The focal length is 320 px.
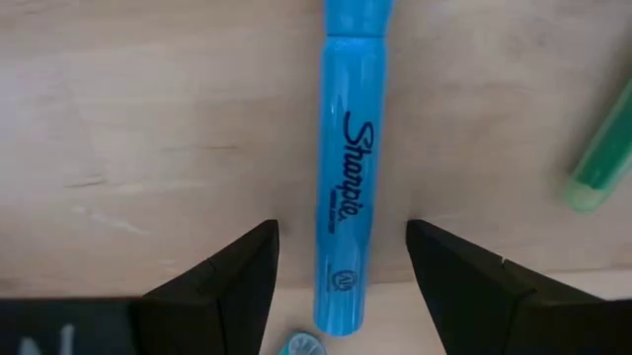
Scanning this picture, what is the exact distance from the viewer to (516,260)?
117mm

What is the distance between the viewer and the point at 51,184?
113mm

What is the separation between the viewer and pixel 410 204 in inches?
4.30

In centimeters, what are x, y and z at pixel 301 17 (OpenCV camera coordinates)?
(-0.5, -4.4, 8.6)

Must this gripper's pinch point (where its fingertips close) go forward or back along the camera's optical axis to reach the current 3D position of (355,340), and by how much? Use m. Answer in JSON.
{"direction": "forward", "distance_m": 0.030}

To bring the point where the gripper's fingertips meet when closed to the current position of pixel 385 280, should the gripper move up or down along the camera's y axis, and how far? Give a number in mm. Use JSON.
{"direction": "down", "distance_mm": 20}

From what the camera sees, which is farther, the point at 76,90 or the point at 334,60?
the point at 76,90

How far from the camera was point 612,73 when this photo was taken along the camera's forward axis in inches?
3.46

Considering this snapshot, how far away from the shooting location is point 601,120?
0.093m

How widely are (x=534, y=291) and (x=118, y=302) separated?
0.068 meters

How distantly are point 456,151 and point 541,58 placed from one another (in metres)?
0.033

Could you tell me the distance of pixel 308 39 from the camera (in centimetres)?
8.9

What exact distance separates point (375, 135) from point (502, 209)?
2.24 inches

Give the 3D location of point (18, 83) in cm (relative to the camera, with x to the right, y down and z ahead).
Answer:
(-9.3, -3.0, 9.8)

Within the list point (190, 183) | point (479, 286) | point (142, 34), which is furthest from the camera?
point (190, 183)

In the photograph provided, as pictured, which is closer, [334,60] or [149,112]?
[334,60]

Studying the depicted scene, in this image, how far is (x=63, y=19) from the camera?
0.090 m

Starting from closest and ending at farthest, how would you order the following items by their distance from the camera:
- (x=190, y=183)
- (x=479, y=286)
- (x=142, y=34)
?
(x=479, y=286) < (x=142, y=34) < (x=190, y=183)

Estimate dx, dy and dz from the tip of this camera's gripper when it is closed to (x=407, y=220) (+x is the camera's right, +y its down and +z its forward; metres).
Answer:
(0.021, -0.005, 0.002)

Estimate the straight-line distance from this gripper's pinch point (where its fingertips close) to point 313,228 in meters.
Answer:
0.013

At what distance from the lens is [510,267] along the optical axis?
70mm

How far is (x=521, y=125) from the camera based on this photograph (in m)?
0.096

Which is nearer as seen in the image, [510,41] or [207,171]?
[510,41]

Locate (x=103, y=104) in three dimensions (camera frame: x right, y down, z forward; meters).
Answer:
(-0.068, -0.024, 0.099)

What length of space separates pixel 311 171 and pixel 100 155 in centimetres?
7.2
